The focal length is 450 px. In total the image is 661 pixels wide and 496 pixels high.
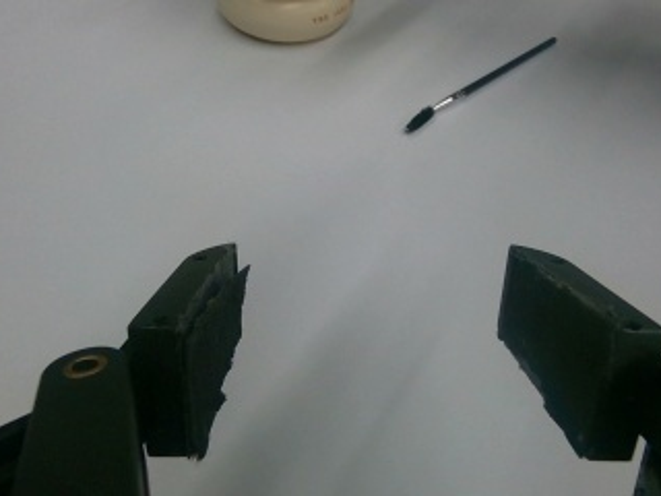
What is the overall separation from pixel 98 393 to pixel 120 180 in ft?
0.686

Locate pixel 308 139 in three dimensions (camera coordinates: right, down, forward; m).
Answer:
(-0.013, -0.066, 0.272)

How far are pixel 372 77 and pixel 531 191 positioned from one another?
0.426ft

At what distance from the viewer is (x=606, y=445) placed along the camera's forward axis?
0.238 feet

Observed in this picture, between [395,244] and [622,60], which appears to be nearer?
[395,244]

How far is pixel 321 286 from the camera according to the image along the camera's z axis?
22.0cm

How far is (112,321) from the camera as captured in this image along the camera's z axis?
7.96 inches

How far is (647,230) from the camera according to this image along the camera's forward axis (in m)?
0.255

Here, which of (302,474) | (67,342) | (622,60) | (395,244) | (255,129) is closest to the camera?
(302,474)

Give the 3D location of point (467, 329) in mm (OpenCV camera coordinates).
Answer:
(66, 39, 214)

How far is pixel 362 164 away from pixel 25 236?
0.181 m

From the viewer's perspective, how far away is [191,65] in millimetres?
300

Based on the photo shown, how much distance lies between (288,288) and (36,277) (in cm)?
11.9

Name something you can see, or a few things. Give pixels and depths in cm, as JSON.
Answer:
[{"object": "loose brush", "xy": [478, 85], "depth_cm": 30.7}]

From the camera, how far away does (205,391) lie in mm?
77

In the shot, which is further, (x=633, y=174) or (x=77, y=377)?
(x=633, y=174)

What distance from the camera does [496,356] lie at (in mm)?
208

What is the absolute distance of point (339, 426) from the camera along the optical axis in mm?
186
